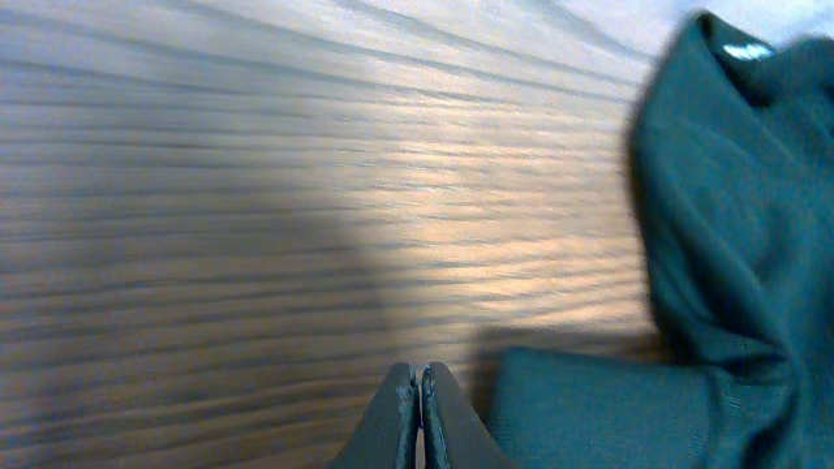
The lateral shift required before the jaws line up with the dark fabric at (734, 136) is 0.148 meters right.
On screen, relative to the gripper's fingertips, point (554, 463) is lower.
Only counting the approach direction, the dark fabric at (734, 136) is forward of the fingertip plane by 0.128 meters.
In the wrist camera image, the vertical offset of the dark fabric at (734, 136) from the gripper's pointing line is 0.027 meters up.
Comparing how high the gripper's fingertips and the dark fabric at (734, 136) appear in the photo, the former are lower.
